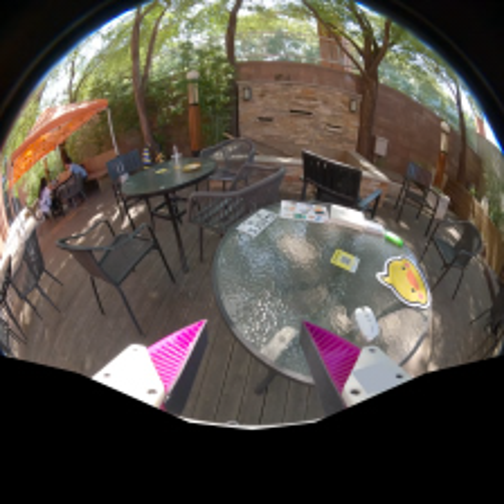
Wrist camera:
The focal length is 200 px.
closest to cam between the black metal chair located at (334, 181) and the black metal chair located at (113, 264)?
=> the black metal chair located at (113, 264)
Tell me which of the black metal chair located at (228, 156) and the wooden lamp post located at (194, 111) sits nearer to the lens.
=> the black metal chair
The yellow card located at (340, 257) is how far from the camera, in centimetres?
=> about 59.2 cm
